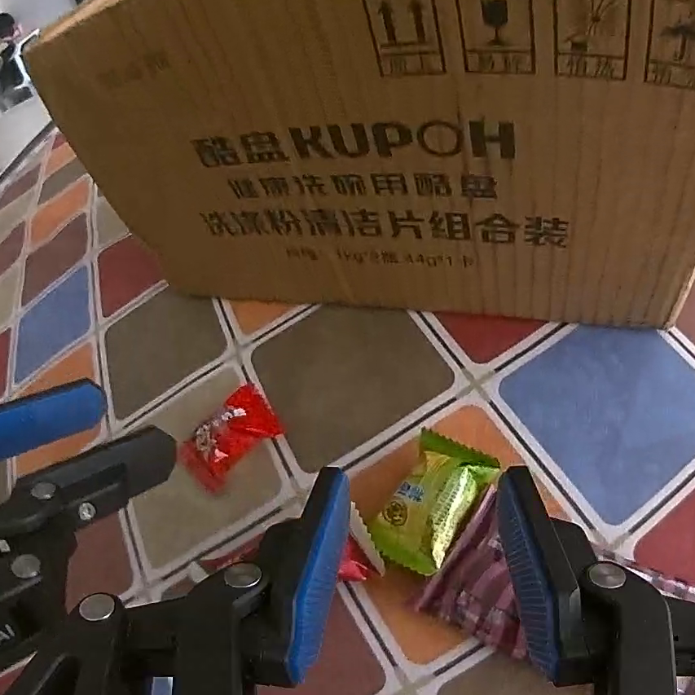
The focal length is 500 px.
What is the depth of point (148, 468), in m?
0.130
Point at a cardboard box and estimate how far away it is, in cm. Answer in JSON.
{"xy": [481, 94], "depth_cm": 11.3}
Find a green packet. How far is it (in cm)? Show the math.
Location: (417, 525)
Edge pixels: (397, 563), (464, 445)
Apparent size = sqrt((464 - 397)^2 + (563 - 445)^2) = 136 px
Physical size: about 4.2 cm
Depth = focal length * physical size / apparent size = 500 * 4.2 / 136 = 15.4 cm
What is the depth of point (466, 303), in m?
0.193
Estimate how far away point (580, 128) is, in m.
0.114
